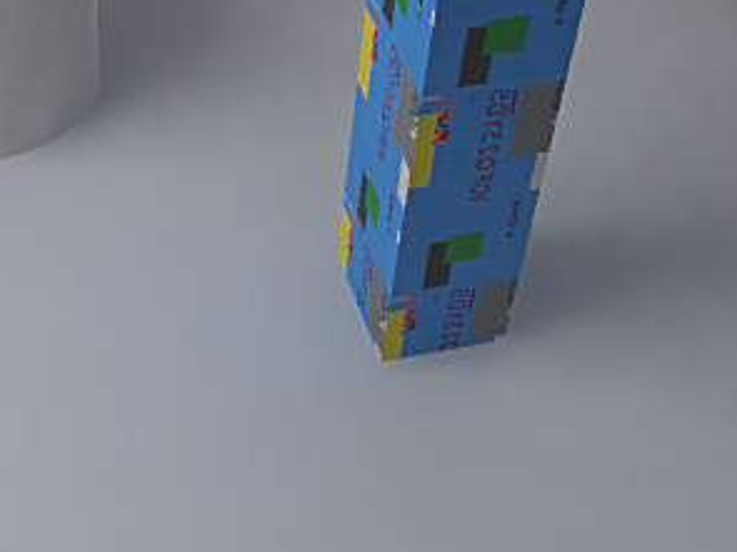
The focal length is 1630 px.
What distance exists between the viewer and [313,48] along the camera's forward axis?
1.864 ft

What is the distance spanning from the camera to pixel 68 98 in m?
0.520

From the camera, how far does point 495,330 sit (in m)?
0.478

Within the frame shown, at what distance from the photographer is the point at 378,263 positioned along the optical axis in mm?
458

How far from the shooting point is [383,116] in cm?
43.2

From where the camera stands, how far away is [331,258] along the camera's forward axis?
1.640 ft

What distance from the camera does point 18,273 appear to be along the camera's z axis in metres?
0.484
